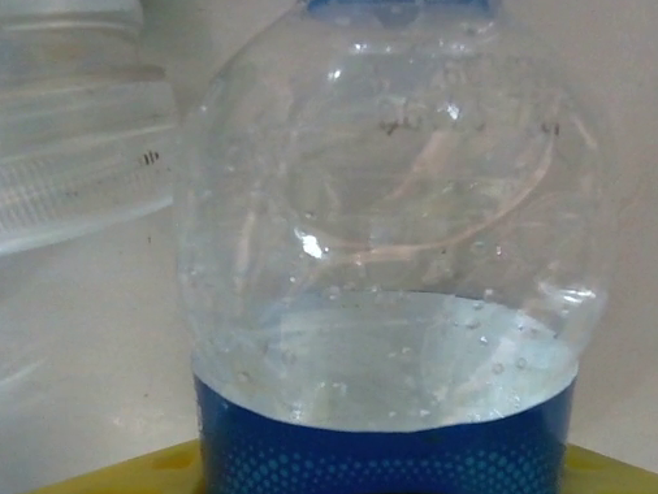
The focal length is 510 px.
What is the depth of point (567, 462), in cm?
8.0
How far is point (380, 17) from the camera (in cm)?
8.9
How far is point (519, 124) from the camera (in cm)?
9.3
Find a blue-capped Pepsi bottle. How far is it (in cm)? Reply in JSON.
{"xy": [324, 146], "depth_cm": 8.5}
